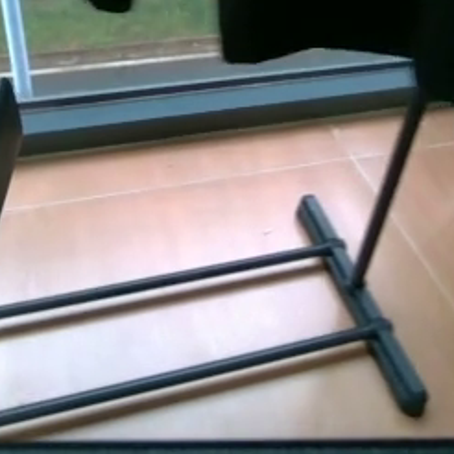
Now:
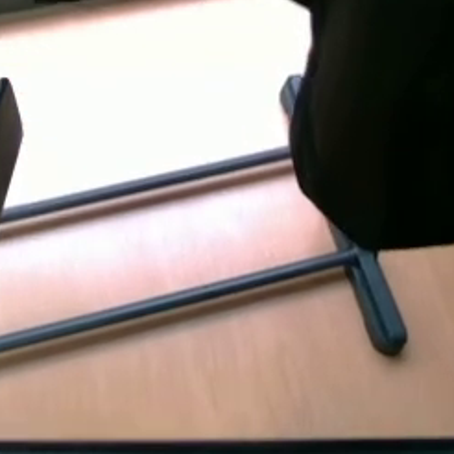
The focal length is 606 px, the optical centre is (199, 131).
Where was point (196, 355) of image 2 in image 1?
[247, 414]
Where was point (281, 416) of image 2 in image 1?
out of view
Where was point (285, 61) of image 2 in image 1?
[298, 188]
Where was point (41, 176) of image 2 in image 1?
[103, 270]
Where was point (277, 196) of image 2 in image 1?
[303, 289]
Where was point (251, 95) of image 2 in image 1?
[274, 211]
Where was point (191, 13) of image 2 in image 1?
[219, 152]
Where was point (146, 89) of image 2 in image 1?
[187, 206]
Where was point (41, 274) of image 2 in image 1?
[106, 347]
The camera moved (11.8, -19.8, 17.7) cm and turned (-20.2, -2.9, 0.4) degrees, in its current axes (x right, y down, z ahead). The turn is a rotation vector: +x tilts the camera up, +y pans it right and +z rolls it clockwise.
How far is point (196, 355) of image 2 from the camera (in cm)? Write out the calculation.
Match in image 1: (247, 414)
Lens distortion: small
Corrected for the turn = (247, 414) rotated by (20.2, 2.9, -0.4) degrees = (274, 183)
Disparity in y = 183 - 355 = -172 px
Pixels from centre = 183 - 131 = 52 px
Depth = (focal length * move down - pixels from centre * move ahead) / disparity = (606 * (-19.8) - 52 * 17.7) / (-172) = (-11998.8 - 920.4) / (-172) = -12919.2 / (-172) = 75.1 cm
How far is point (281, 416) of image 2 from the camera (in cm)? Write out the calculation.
Match in image 1: out of view, so can't triangulate
Depth ≈ 72.0 cm
